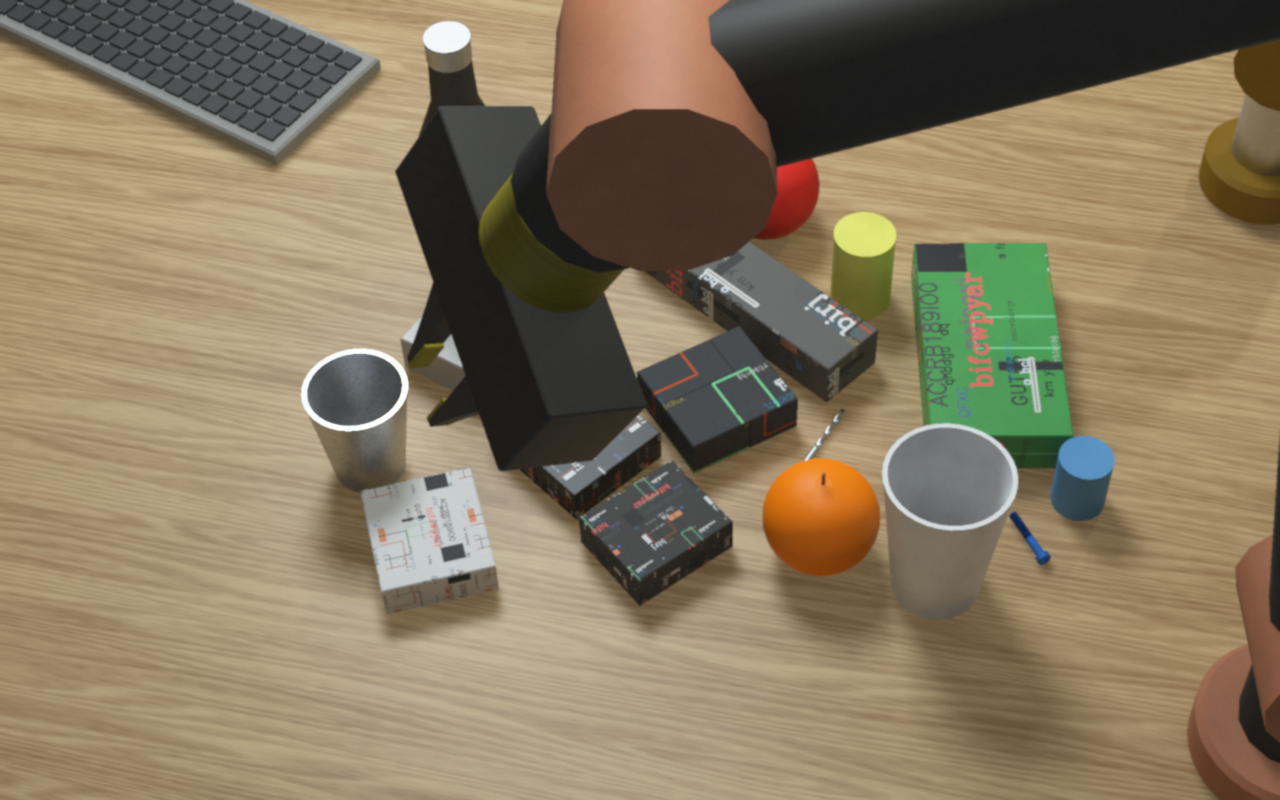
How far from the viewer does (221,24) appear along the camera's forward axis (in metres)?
1.683

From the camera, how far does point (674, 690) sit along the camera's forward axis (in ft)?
4.230

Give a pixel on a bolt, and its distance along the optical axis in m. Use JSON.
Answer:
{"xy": [1030, 539], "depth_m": 1.346}

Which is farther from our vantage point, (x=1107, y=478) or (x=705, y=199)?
(x=1107, y=478)

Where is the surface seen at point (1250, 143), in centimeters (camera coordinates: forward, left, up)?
(150.0, -44.0, 18.5)

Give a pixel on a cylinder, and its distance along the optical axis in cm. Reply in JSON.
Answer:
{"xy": [1082, 478], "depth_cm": 132.9}

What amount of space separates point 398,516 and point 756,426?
9.68 inches

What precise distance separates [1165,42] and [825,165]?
81.0 cm

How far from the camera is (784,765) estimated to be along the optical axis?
1.253 metres

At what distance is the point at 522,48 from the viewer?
1.679 m

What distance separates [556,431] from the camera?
2.906 ft

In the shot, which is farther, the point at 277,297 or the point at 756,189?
the point at 277,297

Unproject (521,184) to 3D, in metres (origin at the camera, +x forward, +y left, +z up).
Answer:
(0.858, 0.049, 0.089)

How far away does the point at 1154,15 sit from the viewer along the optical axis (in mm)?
769

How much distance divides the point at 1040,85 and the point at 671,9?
0.144 meters

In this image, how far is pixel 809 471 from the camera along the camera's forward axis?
131.0 cm

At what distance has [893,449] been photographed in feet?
4.143

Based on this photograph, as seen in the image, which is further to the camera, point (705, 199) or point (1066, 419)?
point (1066, 419)

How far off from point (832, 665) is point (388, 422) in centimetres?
32.2
